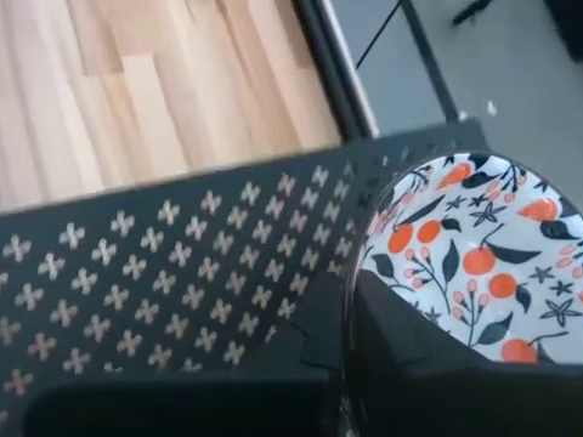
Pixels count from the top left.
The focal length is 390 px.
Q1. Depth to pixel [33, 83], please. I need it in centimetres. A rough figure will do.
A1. 27cm

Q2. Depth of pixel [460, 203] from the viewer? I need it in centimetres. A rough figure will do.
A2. 14cm

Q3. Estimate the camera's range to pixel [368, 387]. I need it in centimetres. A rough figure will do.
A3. 8cm

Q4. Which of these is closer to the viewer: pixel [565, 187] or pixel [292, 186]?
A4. Pixel [292, 186]

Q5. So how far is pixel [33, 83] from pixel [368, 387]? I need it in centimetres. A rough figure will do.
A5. 30cm

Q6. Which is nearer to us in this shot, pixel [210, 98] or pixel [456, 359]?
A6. Pixel [456, 359]

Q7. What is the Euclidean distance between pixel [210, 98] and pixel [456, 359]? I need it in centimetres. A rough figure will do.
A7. 29cm

